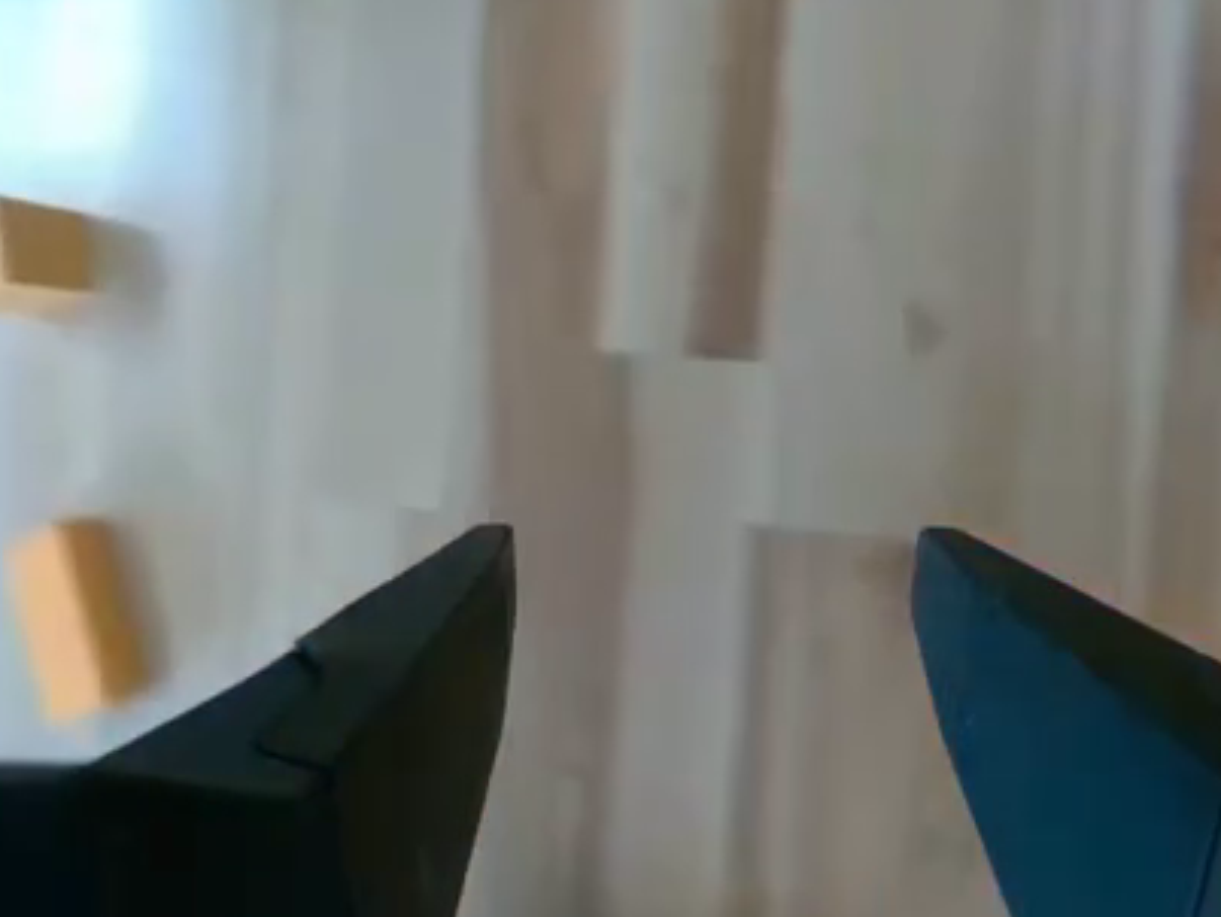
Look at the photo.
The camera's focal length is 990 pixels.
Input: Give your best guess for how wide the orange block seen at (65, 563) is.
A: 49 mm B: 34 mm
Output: B
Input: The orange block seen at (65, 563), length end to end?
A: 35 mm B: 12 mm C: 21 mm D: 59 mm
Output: D
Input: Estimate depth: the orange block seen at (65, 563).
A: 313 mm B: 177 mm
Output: A
